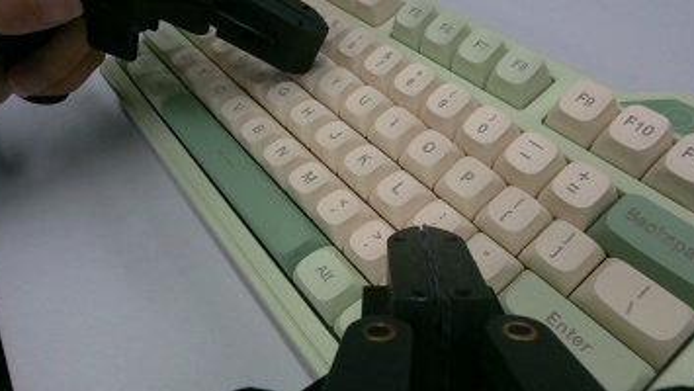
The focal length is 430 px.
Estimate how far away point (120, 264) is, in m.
0.187
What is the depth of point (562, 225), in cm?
12.5
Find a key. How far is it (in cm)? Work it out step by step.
Location: (460, 180)
Edges: (451, 204), (487, 168)
Span in the image = sqrt((487 - 451)**2 + (204 - 168)**2) = 51 px
Actual span ~ 1.7 cm
Depth = focal length * actual span / span in the image = 430 * 1.7 / 51 = 14.3 cm
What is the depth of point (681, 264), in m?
0.111
